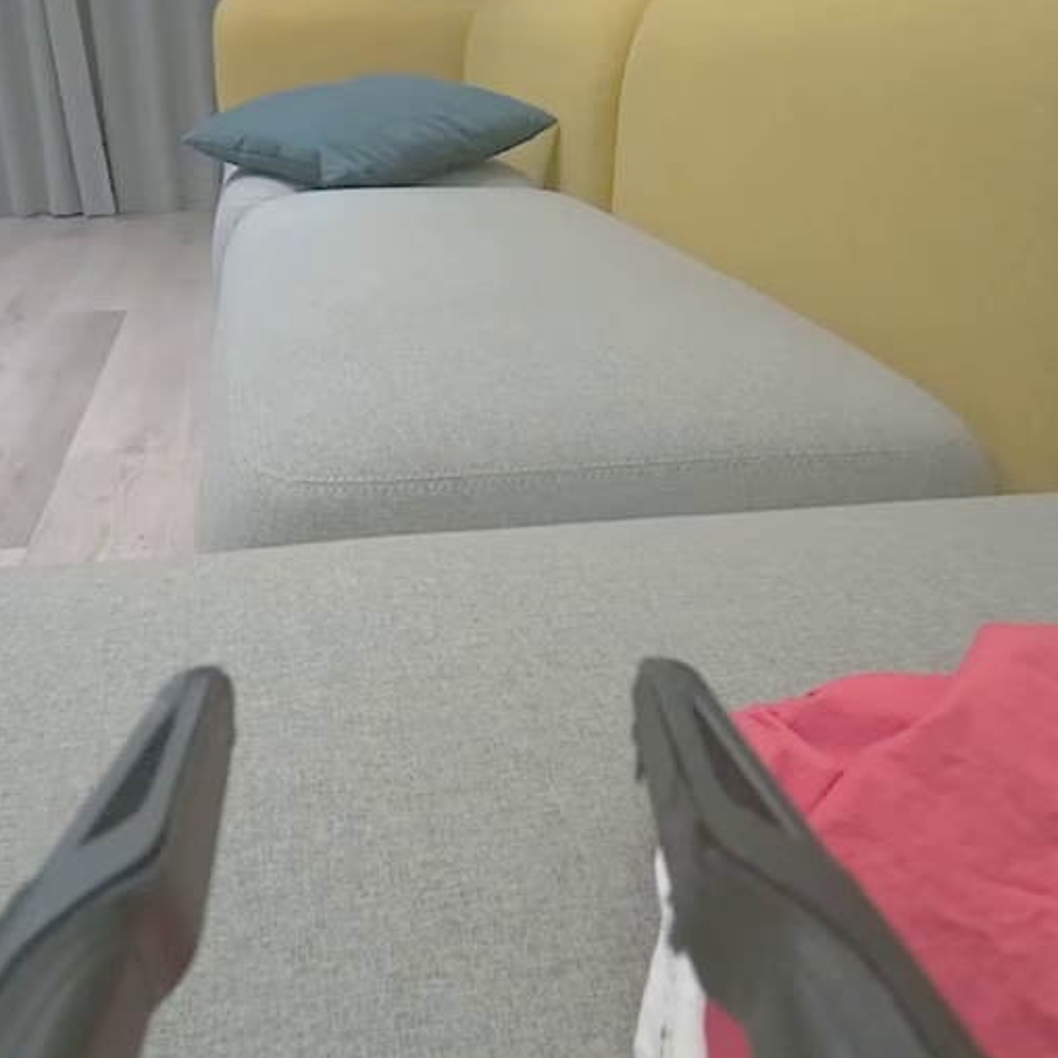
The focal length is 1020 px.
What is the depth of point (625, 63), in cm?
152.7
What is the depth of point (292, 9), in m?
2.585
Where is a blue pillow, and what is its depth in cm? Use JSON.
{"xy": [394, 128], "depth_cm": 163.7}
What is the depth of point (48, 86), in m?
3.325
